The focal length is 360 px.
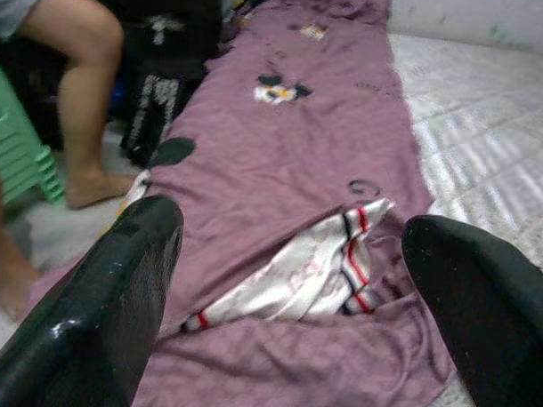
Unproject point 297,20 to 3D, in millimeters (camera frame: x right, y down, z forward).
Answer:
(84, -590, 1155)

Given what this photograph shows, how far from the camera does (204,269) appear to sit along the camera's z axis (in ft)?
1.014

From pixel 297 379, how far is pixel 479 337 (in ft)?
0.766

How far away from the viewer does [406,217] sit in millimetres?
451

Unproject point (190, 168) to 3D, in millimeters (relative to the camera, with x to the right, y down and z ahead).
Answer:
(-111, -48, 497)

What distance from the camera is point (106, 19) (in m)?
0.806

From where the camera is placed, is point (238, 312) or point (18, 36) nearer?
point (238, 312)

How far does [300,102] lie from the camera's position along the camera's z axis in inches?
27.68

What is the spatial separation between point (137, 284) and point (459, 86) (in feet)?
3.469

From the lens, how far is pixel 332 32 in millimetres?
1083

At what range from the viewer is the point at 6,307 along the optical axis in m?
0.787

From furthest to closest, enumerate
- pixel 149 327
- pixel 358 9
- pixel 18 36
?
1. pixel 358 9
2. pixel 18 36
3. pixel 149 327

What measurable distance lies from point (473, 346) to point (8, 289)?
944 millimetres

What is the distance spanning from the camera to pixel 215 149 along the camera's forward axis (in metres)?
0.546

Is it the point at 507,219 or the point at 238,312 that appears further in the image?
the point at 507,219

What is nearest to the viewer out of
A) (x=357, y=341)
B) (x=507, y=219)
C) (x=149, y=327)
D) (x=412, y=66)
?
(x=149, y=327)

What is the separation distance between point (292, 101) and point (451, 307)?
666 mm

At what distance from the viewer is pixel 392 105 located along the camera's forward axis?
2.416 feet

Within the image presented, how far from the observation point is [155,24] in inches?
41.58

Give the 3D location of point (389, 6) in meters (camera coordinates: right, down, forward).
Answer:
(0.395, -0.661, 1.197)

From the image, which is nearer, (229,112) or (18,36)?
(229,112)

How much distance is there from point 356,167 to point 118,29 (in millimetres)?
665

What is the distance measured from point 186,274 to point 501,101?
910 millimetres
